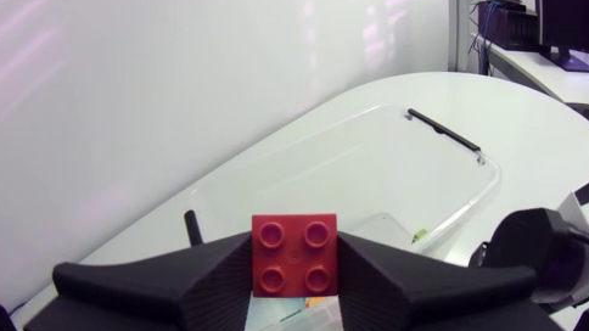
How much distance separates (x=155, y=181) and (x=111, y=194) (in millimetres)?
101

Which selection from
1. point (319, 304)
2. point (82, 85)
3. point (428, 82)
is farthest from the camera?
point (428, 82)

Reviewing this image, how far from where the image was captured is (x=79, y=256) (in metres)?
0.453

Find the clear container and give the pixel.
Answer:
[452, 167]

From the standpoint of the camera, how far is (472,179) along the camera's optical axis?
0.246 meters

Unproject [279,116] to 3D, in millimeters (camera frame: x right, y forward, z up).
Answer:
(-38, 688, 124)

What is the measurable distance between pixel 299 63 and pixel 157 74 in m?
0.354

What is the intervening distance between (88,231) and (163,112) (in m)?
0.308

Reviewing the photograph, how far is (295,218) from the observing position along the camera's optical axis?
9.9 cm

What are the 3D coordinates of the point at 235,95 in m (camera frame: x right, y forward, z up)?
(-0.130, 0.585, 0.154)

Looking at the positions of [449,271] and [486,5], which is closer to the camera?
[449,271]

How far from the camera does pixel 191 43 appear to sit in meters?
0.471

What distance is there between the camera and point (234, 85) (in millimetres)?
572

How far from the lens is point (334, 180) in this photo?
344mm

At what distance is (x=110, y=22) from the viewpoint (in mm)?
351

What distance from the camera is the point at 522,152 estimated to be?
44.5 centimetres

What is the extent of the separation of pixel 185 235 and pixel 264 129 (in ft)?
1.068
